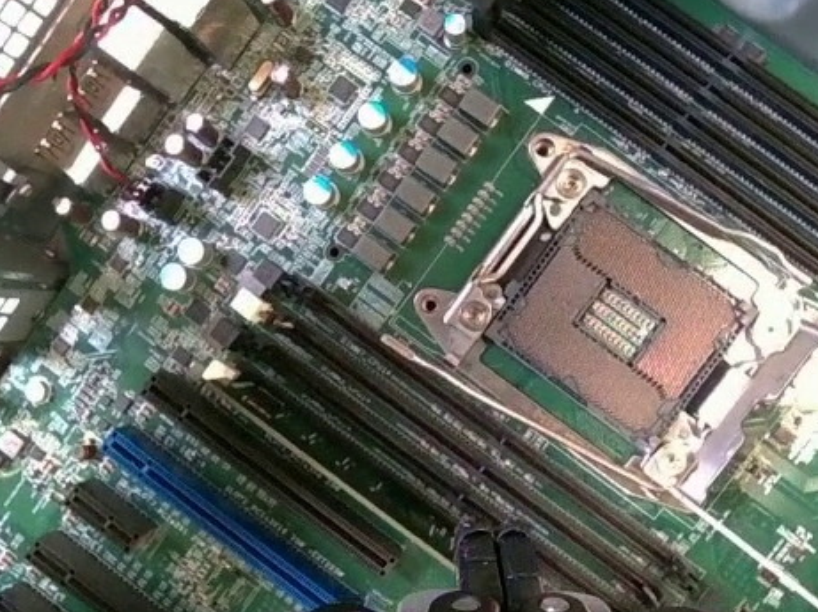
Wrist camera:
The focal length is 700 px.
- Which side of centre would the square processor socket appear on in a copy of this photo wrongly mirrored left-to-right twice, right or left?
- Right.
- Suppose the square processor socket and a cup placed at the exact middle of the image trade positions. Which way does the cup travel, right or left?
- Right.
